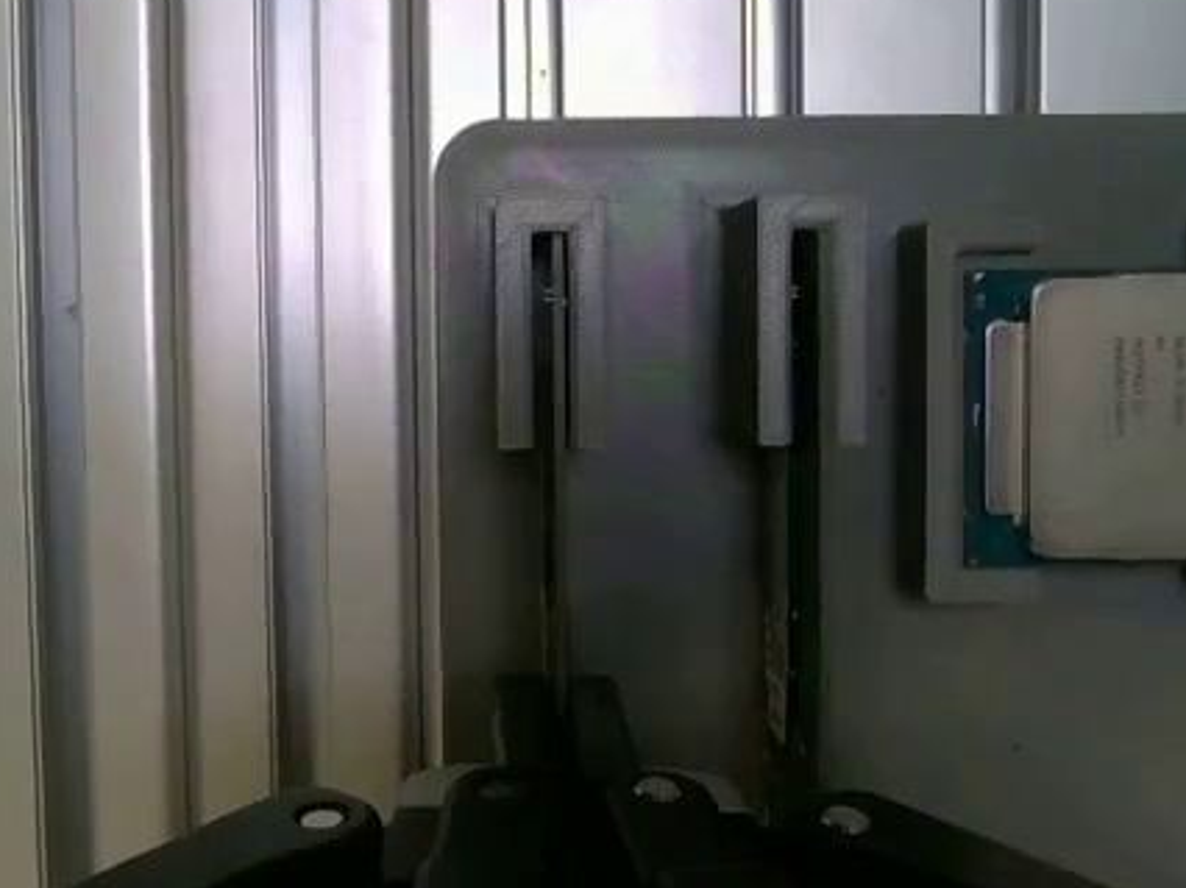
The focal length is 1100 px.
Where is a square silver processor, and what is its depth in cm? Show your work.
Location: (1156, 371)
Opposite edges: (1152, 277), (1158, 558)
Apparent size = sqrt((1158 - 1152)^2 + (558 - 277)^2) = 281 px
Actual size ≈ 4.2 cm
Distance = focal length * actual size / apparent size = 1100 * 4.2 / 281 = 16.4 cm
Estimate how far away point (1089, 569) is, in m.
0.173
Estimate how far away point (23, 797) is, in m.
0.185
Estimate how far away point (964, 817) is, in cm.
17.5
